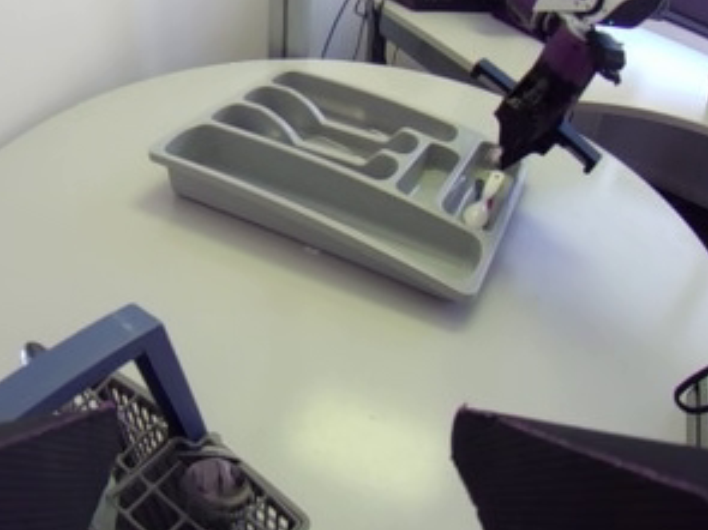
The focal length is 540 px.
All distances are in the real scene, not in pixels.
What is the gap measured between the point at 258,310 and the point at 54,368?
31.5 centimetres

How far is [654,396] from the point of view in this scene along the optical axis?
431 millimetres

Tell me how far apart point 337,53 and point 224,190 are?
1064 mm

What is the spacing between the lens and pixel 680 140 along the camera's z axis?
1.835 meters

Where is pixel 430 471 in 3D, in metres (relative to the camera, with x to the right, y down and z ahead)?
(0.057, 0.145, 0.364)

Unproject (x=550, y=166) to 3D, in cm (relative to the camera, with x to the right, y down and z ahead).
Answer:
(27.3, -13.5, 71.0)

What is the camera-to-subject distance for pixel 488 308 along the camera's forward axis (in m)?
0.492

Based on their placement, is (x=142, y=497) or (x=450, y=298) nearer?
(x=142, y=497)

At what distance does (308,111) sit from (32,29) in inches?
16.81

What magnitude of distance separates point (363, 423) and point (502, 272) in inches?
9.06

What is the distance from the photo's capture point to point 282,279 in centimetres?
49.2

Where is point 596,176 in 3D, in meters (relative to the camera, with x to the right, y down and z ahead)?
(0.344, -0.126, 0.709)

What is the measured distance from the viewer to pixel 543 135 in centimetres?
52.7

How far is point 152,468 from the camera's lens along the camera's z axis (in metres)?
0.215

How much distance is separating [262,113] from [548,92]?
0.329m

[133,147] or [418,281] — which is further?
[133,147]

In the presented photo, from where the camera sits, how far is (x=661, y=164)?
1932 mm

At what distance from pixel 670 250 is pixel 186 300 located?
56.6 cm

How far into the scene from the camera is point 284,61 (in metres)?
0.896

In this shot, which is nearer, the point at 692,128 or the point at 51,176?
the point at 51,176

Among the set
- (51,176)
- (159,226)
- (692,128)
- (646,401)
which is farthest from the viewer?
(692,128)

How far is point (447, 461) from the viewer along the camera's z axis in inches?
14.61

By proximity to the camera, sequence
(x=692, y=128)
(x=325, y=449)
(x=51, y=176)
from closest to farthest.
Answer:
(x=325, y=449)
(x=51, y=176)
(x=692, y=128)
